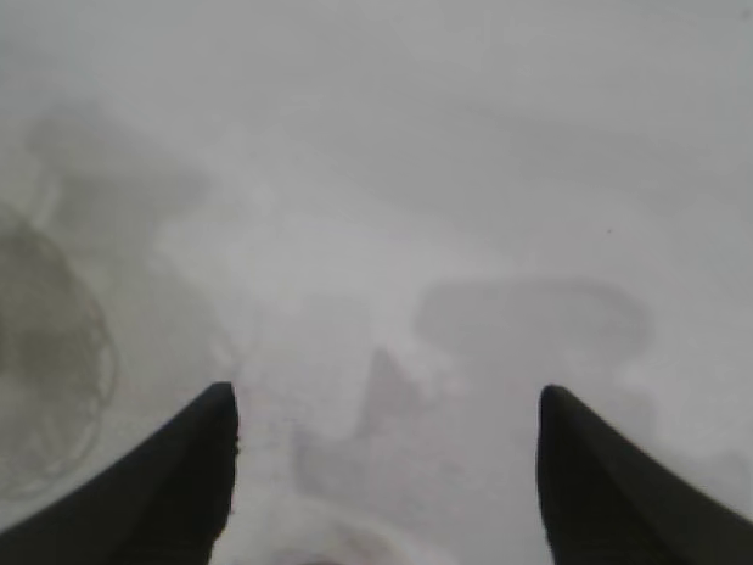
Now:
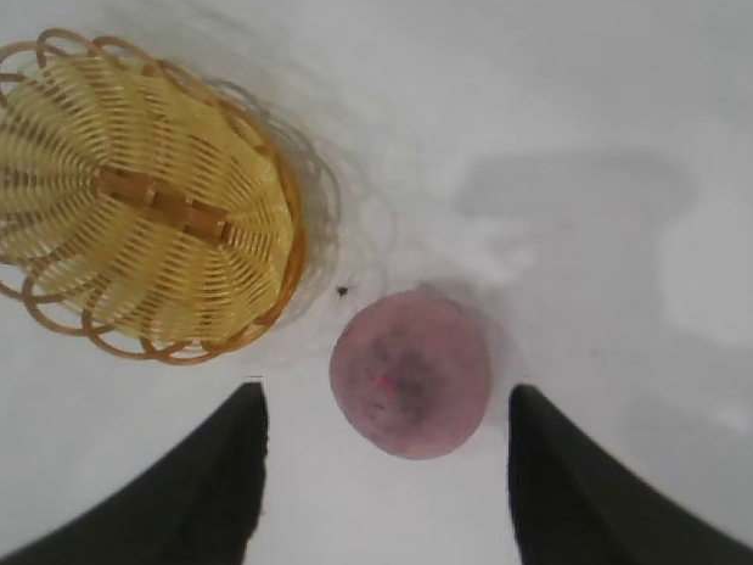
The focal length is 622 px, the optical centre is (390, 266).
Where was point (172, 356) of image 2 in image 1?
out of view
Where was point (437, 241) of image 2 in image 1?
[322, 503]
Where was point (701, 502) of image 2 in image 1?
out of view
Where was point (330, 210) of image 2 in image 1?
hidden
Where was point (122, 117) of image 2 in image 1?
out of view
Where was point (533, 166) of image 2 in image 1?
[408, 407]
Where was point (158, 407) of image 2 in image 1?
out of view
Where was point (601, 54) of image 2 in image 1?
[453, 290]
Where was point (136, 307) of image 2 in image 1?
out of view
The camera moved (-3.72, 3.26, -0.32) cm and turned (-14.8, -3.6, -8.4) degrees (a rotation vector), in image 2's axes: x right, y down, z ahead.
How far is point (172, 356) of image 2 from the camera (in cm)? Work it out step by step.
Same point in image 1: out of view, so can't triangulate
Depth by eye: about 25.6 cm
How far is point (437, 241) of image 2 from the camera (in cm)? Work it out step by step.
Same point in image 1: (322, 503)
Lens distortion: small
Corrected for the turn = (322, 503) rotated by (14.8, 3.6, 8.4) degrees = (344, 323)
Shift in x = 344 - 437 = -93 px
Pixels from centre = 344 - 390 = -46 px
Depth = (focal length * move right - pixels from centre * move ahead) / shift = (622 * (-3.72) - (-46) * (-0.32)) / (-93) = (-2313.84 - 14.72) / (-93) = -2328.56 / (-93) = 25.0 cm
